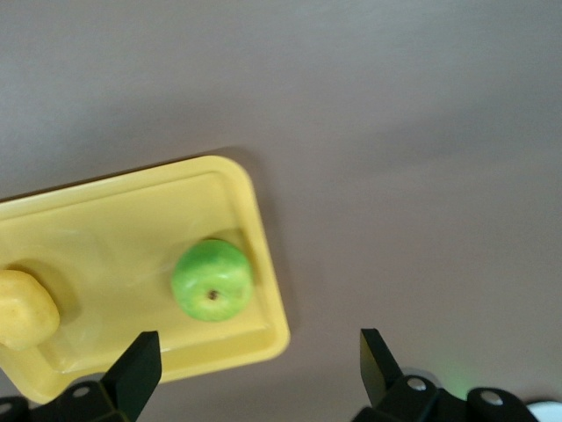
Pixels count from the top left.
If you cropped inward from the right edge of this photo, which would be cut off first, the apple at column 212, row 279 or the yellow potato? Format: JSON
=> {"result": "the apple"}
If the photo were rotated 180 degrees, which side of the apple would the yellow potato be on, right or left? Format: JSON
=> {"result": "right"}
